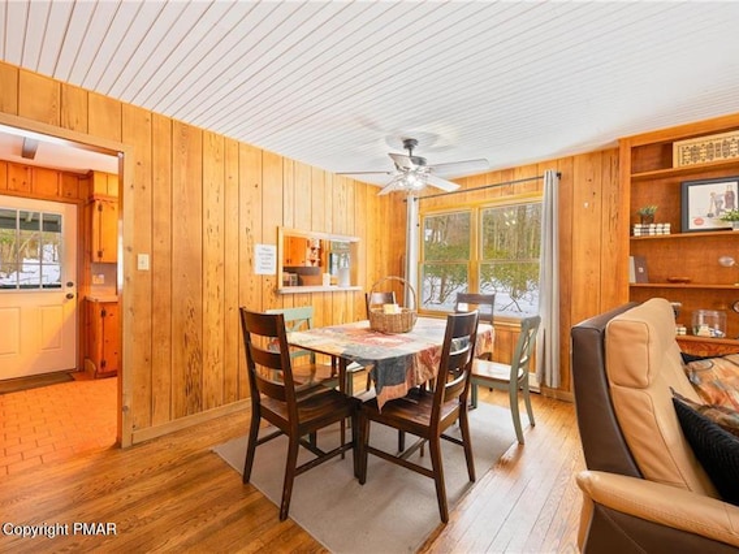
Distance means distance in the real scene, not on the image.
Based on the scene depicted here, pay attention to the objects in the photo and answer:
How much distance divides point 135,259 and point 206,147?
108cm

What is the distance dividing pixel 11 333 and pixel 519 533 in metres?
5.10

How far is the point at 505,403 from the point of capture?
10.9 feet

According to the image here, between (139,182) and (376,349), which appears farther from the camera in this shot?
(139,182)

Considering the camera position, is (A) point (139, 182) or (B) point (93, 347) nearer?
(A) point (139, 182)

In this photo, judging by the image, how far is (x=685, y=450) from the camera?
1.02m

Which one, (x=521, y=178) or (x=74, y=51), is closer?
(x=74, y=51)

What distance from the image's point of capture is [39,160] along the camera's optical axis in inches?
145

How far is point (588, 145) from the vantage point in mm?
3181

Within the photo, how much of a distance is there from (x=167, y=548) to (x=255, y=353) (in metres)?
0.91

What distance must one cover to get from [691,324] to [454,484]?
2486mm

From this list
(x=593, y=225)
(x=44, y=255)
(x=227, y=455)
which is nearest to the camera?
(x=227, y=455)

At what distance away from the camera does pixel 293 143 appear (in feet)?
10.5

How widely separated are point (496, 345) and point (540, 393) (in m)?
0.63

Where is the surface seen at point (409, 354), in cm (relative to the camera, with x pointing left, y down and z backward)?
(-21, 42, -191)

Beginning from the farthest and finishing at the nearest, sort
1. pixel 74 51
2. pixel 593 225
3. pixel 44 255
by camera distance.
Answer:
pixel 44 255
pixel 593 225
pixel 74 51

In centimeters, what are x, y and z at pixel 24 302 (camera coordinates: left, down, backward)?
(386, 28, -383)

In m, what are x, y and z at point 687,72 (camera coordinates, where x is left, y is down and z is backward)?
(-1.85, -1.20, -2.07)

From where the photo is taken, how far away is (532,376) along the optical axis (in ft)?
11.7

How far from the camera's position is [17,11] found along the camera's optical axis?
62.7 inches

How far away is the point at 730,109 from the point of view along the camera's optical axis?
8.41 ft

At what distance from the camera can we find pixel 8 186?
12.2 ft

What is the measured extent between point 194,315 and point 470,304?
2.69m
